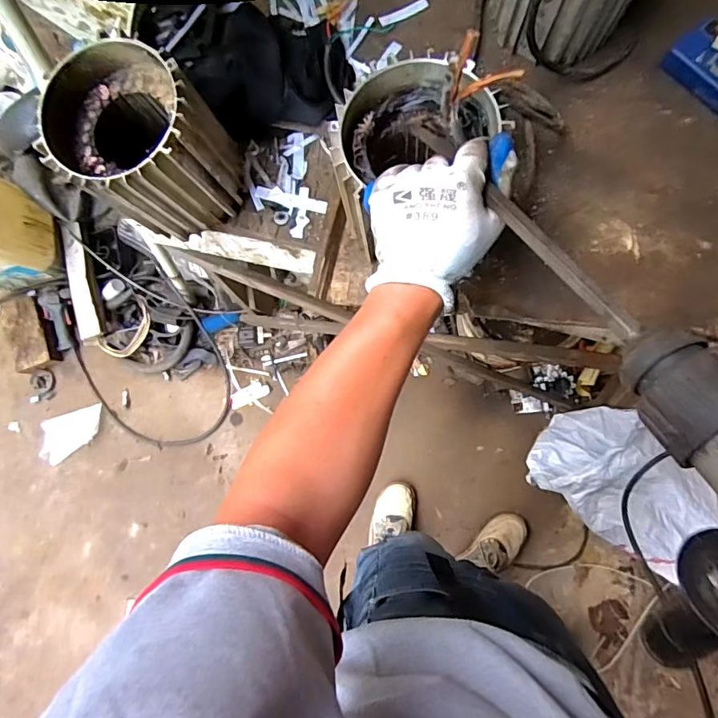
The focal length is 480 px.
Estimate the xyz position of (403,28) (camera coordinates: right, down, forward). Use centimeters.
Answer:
(5.0, -37.1, 53.5)

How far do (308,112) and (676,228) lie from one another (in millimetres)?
413

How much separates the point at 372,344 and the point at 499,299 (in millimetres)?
233

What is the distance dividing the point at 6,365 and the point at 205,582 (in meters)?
1.444

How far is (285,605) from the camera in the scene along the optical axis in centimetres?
22.3

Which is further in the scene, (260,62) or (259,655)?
(260,62)

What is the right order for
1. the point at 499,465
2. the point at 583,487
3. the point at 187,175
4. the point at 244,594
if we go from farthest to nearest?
1. the point at 499,465
2. the point at 583,487
3. the point at 187,175
4. the point at 244,594

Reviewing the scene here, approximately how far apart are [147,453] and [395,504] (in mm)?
698

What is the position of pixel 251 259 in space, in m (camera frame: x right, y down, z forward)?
(-0.141, -0.130, 0.622)

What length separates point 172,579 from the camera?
0.749ft

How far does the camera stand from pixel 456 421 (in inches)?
49.87

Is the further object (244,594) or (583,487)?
(583,487)

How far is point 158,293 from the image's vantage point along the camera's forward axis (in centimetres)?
123.1

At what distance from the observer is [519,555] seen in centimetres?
120.6

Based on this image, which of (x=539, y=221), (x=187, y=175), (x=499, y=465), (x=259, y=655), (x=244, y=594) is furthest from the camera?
(x=499, y=465)

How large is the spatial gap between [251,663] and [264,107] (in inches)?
19.15

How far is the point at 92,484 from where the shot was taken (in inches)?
51.20

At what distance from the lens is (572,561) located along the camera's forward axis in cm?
118.6

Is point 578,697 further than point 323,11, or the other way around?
point 323,11

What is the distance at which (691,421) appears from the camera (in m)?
0.215

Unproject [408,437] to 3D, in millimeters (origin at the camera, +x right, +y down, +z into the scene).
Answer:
(131, 208, 1269)

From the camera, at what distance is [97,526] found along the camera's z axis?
4.237ft

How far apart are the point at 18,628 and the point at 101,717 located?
152.0cm
